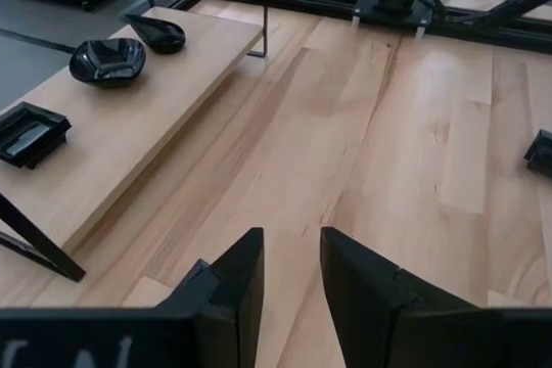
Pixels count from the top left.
The gripper's remaining advance to be level with the glossy black teardrop-shaped mini plate near [161, 32] is 37.3 centimetres.
The horizontal offset in the image from the tool tip to the glossy black teardrop-shaped mini plate near [161, 32] is 14.6 centimetres left.
As shown by the wrist cam, the gripper reaches the glossy black teardrop-shaped mini plate near [161, 32] in aim by moving up.
